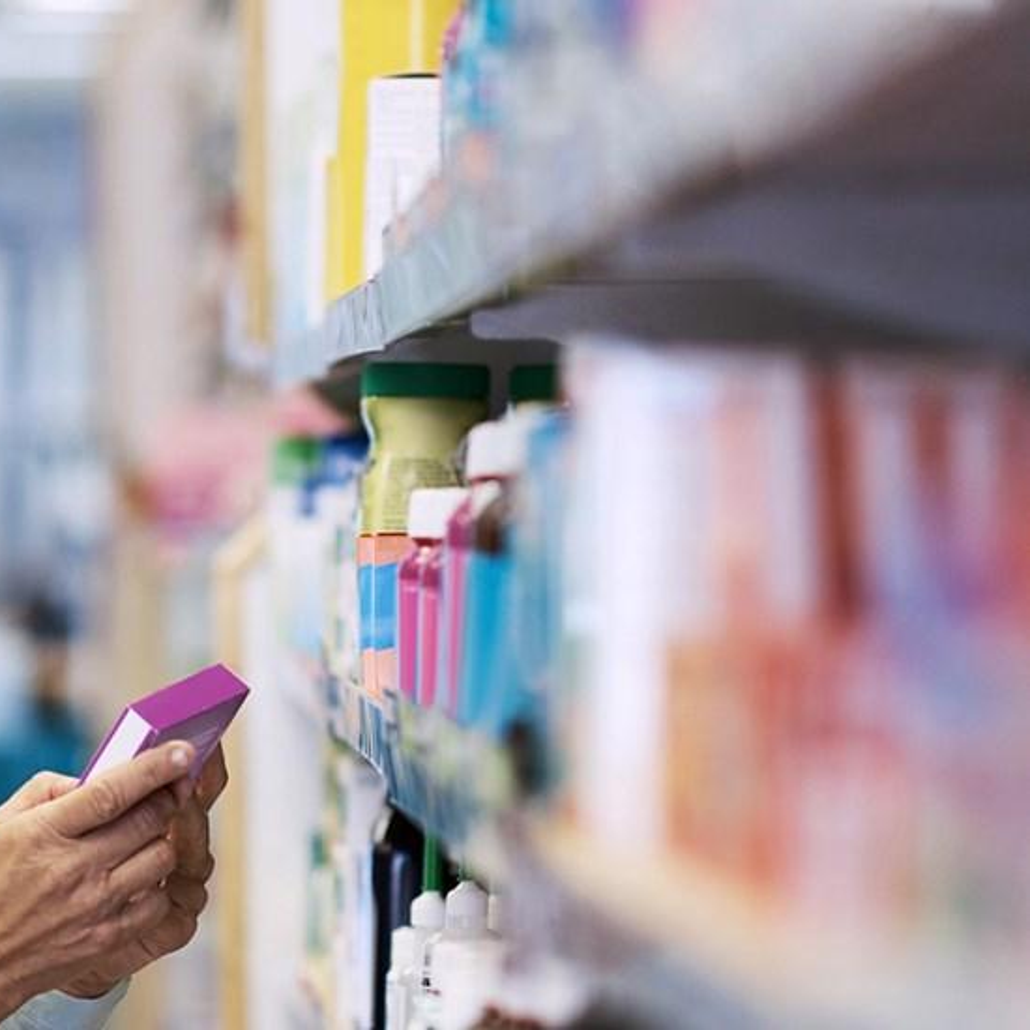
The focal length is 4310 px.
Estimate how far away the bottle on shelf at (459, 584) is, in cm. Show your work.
Endpoints: (492, 420), (455, 718)
True size ≈ 13.1 cm
Size in the image = √((492 − 455)² + (718 − 420)²) = 300 px
Depth = focal length × true size / size in the image = 4310 × 13.1 / 300 = 188.2 cm
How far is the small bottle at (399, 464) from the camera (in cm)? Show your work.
Endpoints: (405, 363), (396, 686)
True size ≈ 16.2 cm
Size in the image = √((405 − 396)² + (686 − 363)²) = 323 px
Depth = focal length × true size / size in the image = 4310 × 16.2 / 323 = 216.2 cm
